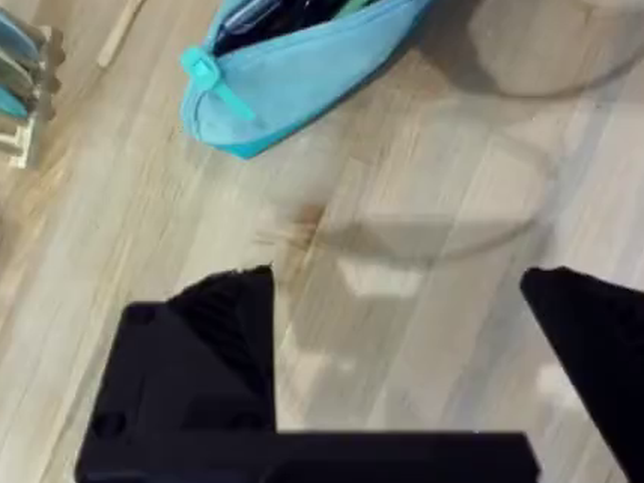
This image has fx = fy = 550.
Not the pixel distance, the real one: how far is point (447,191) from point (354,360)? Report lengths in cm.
Approximately 14.3 centimeters.

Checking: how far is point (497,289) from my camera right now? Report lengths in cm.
About 40.4 centimeters from the camera.

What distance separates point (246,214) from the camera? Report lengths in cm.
Approximately 43.7 centimeters.

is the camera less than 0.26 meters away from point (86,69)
No

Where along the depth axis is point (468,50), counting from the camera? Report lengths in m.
I'd estimate 0.416 meters.

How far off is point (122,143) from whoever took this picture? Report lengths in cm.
It's about 45.7 centimeters away.

